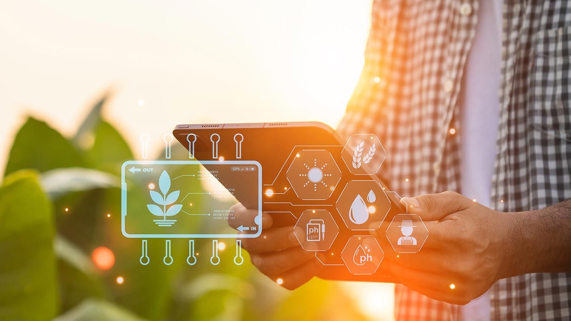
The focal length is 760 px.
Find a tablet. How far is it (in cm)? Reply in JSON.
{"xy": [316, 189], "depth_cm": 76.7}
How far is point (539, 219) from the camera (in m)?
0.771
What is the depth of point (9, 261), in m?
0.807
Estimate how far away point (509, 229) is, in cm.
75.5
